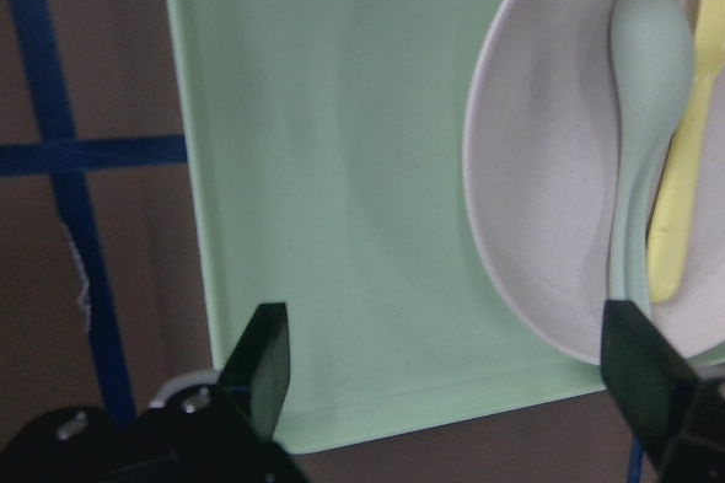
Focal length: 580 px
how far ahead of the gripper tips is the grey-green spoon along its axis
The axial distance from the jaws to the grey-green spoon is 3.4 inches.
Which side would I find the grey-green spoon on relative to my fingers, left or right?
To bring the tool in line with the grey-green spoon, nudge it right.
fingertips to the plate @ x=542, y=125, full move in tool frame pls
Measured from the fingertips in the gripper's own frame, the plate @ x=542, y=125 lies 1.7 inches right, 1.8 inches up and 3.4 inches forward.
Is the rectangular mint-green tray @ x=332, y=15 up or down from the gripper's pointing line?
For pointing at the rectangular mint-green tray @ x=332, y=15, the required vertical shift in the gripper's own frame is up.
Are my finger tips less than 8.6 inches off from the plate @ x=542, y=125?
Yes
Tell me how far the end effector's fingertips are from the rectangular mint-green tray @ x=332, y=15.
The rectangular mint-green tray is located 4.5 inches from the end effector's fingertips.
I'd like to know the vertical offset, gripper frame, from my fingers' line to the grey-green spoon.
In the end effector frame, the vertical misalignment between the approach axis and the grey-green spoon is 3.2 inches up.
